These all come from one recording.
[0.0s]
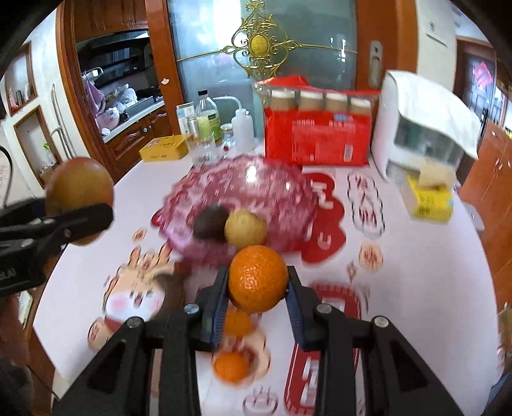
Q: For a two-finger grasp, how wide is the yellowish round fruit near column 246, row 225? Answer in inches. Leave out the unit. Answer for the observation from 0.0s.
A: 2.6
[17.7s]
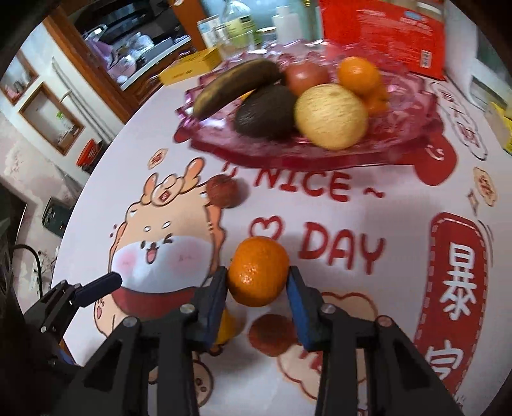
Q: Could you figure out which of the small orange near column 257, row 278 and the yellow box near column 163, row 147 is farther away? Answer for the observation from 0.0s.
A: yellow box
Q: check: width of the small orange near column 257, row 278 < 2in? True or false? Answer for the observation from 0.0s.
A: true
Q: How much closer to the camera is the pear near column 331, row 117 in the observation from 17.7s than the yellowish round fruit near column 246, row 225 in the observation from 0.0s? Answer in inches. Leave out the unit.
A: 6.3
